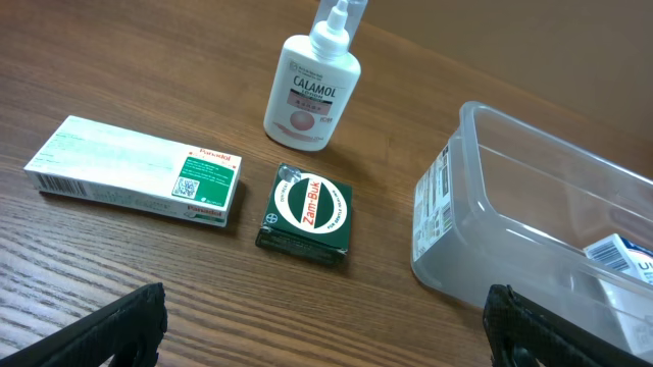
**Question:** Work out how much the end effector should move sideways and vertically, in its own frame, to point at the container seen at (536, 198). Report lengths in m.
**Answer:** right by 0.202 meters and down by 0.079 meters

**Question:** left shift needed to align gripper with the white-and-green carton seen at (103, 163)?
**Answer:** yes

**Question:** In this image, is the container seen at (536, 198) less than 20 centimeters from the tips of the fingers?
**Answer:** no

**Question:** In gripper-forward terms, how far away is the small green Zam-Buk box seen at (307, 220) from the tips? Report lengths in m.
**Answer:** approx. 0.126 meters

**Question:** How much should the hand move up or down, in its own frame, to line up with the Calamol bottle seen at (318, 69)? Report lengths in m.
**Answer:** up by 0.041 meters

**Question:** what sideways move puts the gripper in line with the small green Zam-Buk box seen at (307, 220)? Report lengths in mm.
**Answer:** left by 13 millimeters

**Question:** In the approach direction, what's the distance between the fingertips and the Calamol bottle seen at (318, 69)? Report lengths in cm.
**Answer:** approx. 18.5 centimeters

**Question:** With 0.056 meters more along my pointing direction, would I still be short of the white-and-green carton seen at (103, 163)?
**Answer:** yes

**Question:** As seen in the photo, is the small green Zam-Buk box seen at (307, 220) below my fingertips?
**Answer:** no

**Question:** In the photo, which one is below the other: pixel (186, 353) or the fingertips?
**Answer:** pixel (186, 353)

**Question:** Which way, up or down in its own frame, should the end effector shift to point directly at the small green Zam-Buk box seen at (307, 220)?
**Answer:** down

